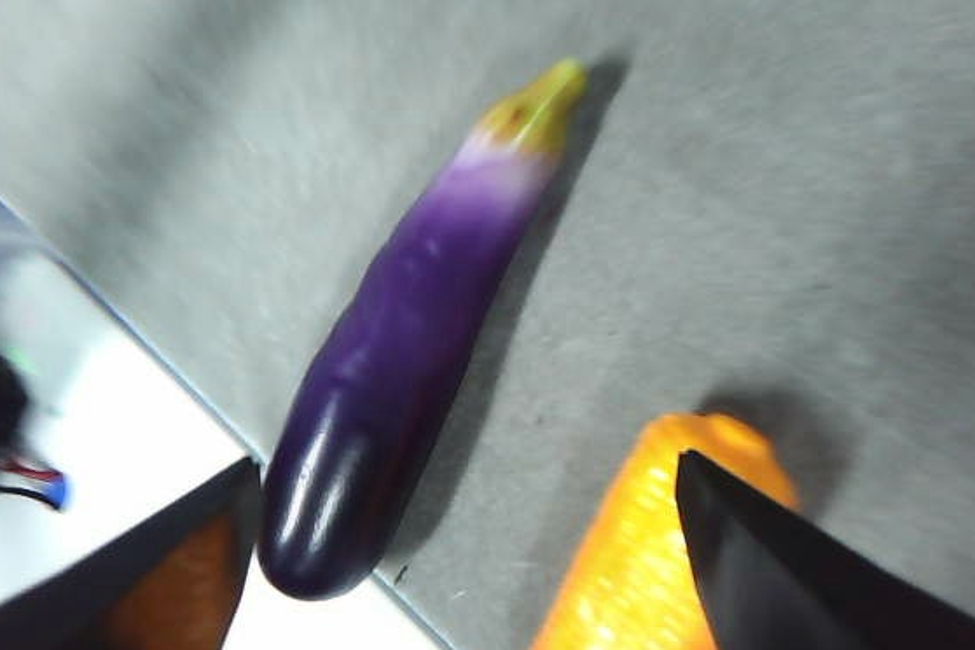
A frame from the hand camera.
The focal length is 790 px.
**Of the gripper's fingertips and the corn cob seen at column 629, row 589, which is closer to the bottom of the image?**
The corn cob seen at column 629, row 589 is closer to the bottom edge than the gripper's fingertips.

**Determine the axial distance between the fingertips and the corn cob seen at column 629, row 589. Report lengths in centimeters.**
About 5.0 centimeters along the axis.

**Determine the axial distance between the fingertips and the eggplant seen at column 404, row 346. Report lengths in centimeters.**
About 12.3 centimeters along the axis.

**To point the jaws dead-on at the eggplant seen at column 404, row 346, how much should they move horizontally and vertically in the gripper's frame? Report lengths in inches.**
Move the gripper 0.8 inches left and 1.4 inches down.

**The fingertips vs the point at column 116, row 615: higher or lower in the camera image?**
The fingertips are higher in the camera image.

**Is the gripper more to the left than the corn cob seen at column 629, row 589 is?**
yes

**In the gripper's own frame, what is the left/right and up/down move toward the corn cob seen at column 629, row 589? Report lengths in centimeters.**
It's 3.9 centimeters right and 6.7 centimeters down.

